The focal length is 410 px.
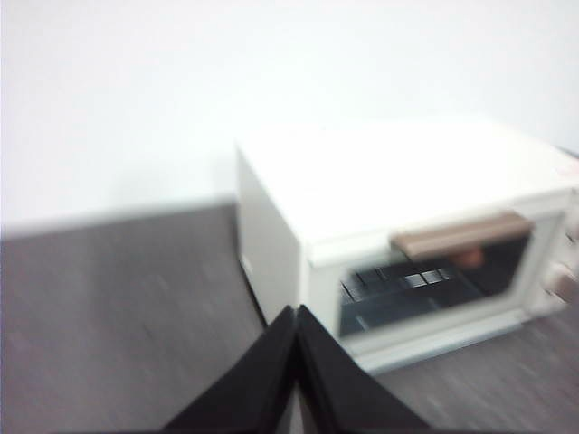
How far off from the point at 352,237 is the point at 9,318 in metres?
0.45

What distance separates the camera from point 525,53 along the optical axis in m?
0.85

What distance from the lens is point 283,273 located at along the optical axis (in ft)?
1.25

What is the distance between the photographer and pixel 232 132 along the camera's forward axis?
719 mm

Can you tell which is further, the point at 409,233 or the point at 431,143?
the point at 431,143

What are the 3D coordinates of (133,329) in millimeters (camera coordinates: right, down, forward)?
(-198, 136, 501)

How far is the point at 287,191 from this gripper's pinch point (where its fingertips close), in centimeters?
26.9

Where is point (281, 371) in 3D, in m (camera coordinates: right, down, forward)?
(-0.003, 0.035, 0.093)

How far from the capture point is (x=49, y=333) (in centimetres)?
49.1

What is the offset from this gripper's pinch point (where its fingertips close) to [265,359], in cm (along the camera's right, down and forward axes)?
(-0.8, 0.1, -3.4)

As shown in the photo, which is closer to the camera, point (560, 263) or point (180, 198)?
point (560, 263)

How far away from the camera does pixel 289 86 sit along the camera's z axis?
71.4 cm

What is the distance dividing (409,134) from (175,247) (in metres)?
0.39

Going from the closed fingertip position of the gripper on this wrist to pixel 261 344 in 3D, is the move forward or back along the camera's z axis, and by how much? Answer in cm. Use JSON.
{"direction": "back", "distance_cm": 2.8}

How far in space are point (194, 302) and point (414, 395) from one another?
292 mm

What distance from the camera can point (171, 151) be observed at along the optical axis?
69.7cm

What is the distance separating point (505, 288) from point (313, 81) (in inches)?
18.15

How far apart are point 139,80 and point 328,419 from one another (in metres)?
0.66

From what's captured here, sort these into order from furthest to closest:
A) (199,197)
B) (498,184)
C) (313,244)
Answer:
(199,197), (498,184), (313,244)

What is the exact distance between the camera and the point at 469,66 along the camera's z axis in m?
0.82

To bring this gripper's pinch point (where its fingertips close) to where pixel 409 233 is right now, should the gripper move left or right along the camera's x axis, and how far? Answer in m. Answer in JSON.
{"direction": "right", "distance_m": 0.096}

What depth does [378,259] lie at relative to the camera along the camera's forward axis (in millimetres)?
359

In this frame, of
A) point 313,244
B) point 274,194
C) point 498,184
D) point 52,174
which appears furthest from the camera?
point 52,174

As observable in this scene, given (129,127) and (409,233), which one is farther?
(129,127)

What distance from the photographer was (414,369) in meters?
0.47

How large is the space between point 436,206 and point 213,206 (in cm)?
48.7

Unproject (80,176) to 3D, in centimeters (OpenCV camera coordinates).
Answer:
(-34.7, -6.6, 66.3)
